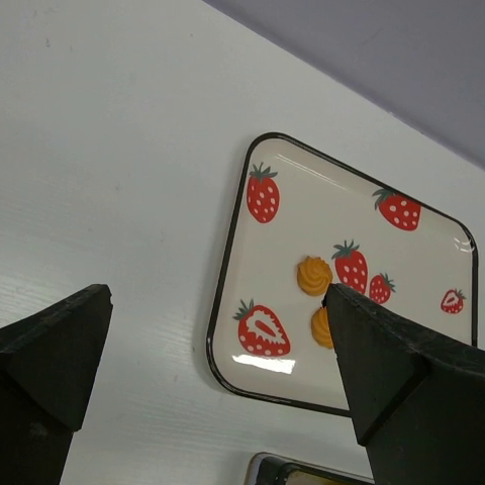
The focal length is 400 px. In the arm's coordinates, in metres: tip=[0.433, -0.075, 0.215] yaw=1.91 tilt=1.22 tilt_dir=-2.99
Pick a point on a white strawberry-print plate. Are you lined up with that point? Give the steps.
White strawberry-print plate: pixel (314, 224)
Where the gripper would land if it went straight down: (120, 330)
Offset right in the picture ≈ 0.195 m
Offset up in the picture ≈ 0.116 m
Picture right, in the arm's axes = (cos(yaw), sin(yaw)) = (cos(1.91), sin(1.91)) = (-0.333, 0.943)
Picture up, in the arm's axes = (-sin(yaw), cos(yaw)) = (-0.943, -0.333)
Move = offset right × picture right + offset up × picture up = 0.195 × (-0.333, 0.943) + 0.116 × (-0.943, -0.333) = (-0.174, 0.145) m
Goal = tip + move = (0.433, -0.075) + (-0.174, 0.145) = (0.259, 0.070) m
Distance to move = √((-0.174)² + 0.145²) = 0.226 m
Lined up (within 0.02 m)? 0.226 ≥ 0.02, so no
